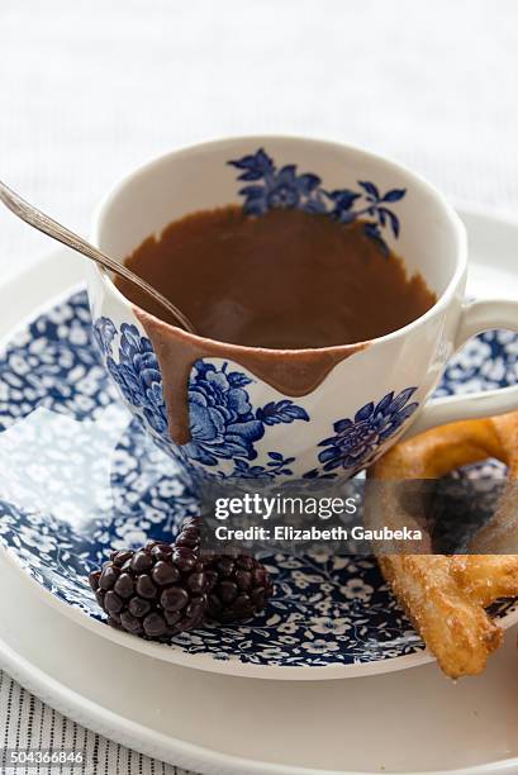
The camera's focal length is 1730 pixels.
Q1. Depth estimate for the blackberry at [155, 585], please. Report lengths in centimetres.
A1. 40.2cm.

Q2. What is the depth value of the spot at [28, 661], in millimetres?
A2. 412mm.

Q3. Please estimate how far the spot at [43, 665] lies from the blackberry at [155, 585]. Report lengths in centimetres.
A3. 3.5cm.

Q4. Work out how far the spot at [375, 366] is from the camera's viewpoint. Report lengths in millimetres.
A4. 415mm.

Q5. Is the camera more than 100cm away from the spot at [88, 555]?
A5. No.

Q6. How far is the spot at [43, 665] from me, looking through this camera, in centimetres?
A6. 41.3cm.

